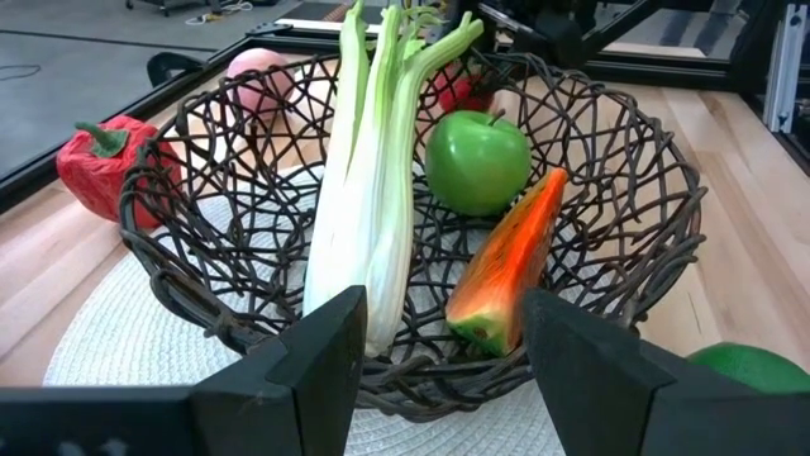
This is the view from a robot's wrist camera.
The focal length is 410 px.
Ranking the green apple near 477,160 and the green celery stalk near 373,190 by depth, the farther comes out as the green apple.
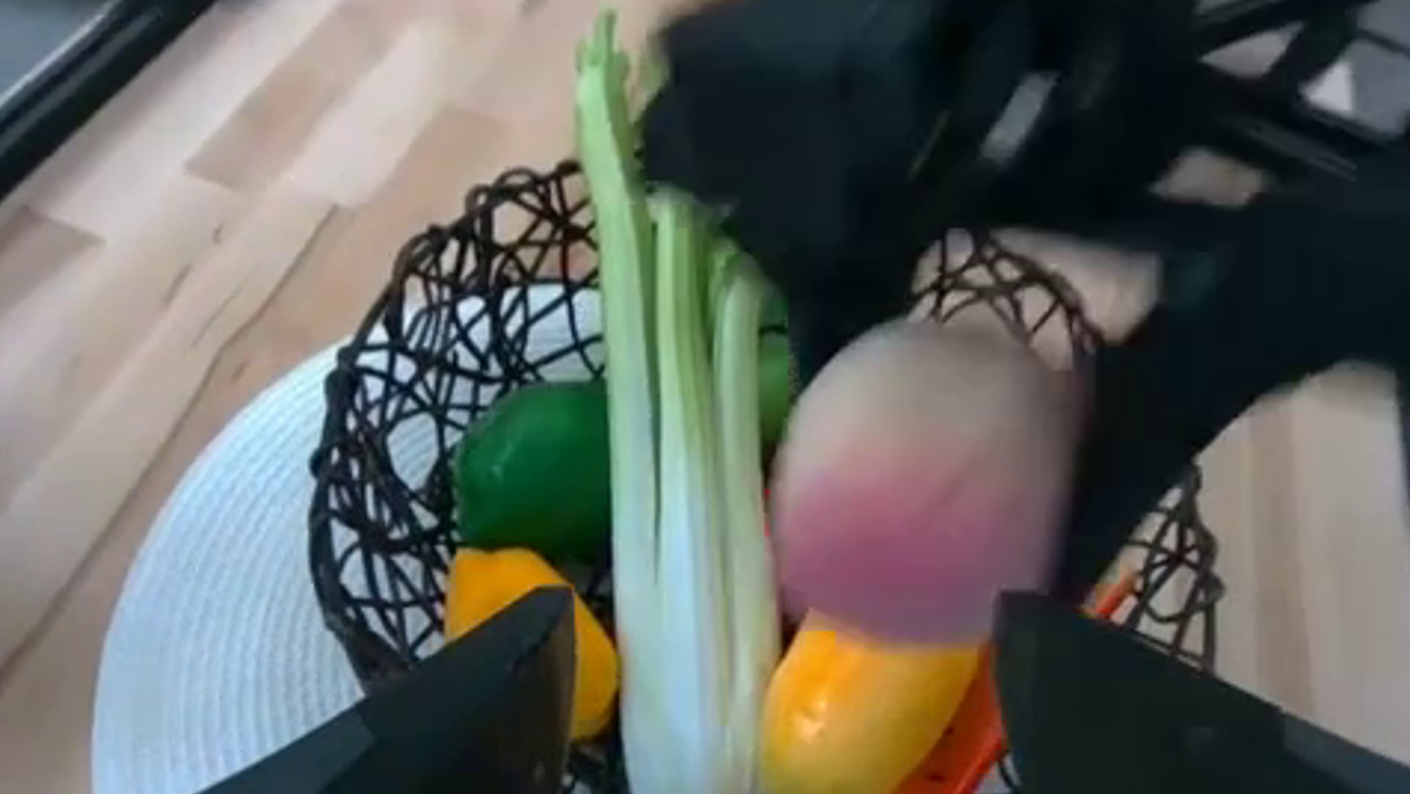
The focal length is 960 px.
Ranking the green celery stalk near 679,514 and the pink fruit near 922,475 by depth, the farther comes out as the green celery stalk.
